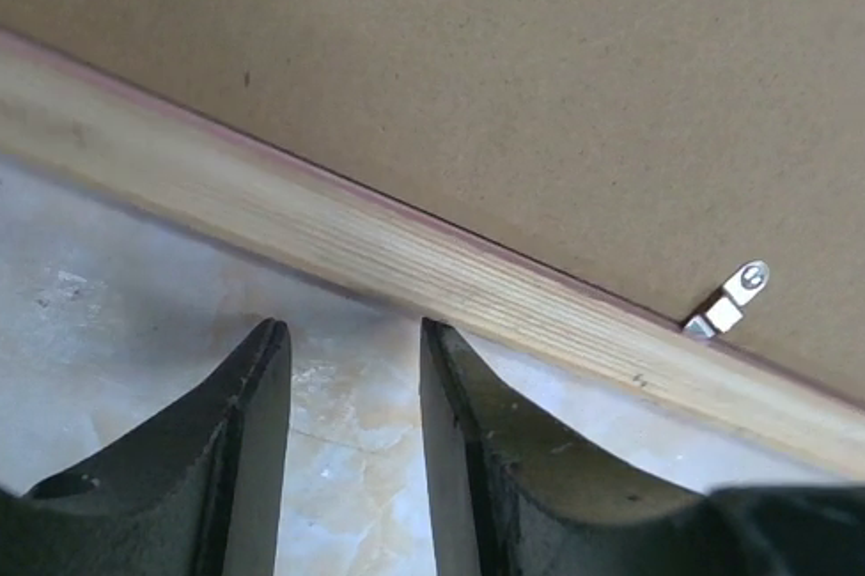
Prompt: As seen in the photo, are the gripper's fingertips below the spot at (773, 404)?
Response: No.

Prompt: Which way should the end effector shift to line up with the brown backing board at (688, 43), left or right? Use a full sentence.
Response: The lateral correction needed for the brown backing board at (688, 43) is to the right.

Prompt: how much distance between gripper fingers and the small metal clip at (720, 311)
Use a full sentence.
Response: The gap from the gripper tips to the small metal clip at (720, 311) is around 8.3cm.

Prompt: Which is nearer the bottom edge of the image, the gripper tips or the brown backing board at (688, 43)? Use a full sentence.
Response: The gripper tips are nearer the bottom of the image than the brown backing board at (688, 43).

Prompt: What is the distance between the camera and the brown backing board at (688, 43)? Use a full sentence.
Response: Seen from the camera, the brown backing board at (688, 43) lies at a depth of 14.2cm.

